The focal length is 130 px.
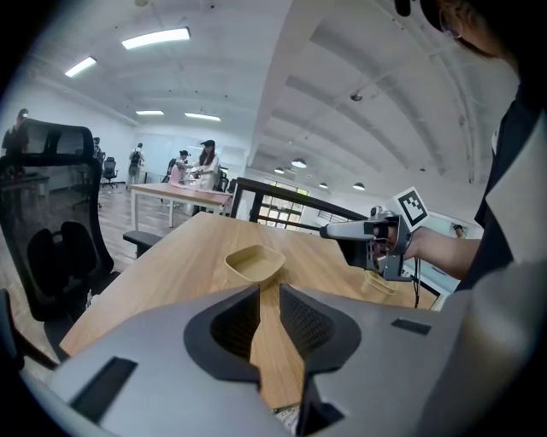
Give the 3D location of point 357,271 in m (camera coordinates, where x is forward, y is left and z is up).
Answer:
(0.498, -0.387, -0.232)

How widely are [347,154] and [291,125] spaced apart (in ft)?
8.577

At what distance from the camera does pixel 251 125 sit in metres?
4.167

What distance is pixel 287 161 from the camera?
20.387 feet

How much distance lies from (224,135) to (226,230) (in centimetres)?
532.6

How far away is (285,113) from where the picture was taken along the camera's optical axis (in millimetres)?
3501

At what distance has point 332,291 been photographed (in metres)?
0.336

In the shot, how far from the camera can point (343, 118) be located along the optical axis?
9.785ft

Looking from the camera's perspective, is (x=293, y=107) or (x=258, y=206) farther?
(x=293, y=107)

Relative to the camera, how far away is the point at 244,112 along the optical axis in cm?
376.4

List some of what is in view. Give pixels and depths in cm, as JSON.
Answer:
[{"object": "container", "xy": [254, 260], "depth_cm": 39.2}]

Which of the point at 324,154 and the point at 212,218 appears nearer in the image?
the point at 212,218

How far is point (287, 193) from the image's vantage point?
35.84 inches

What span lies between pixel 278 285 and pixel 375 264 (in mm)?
232

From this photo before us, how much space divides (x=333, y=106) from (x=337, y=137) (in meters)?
1.453

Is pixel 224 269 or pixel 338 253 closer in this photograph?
pixel 224 269

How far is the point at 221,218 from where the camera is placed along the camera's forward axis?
2.437ft

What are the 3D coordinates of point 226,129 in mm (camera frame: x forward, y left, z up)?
(4218, 1717, 3518)
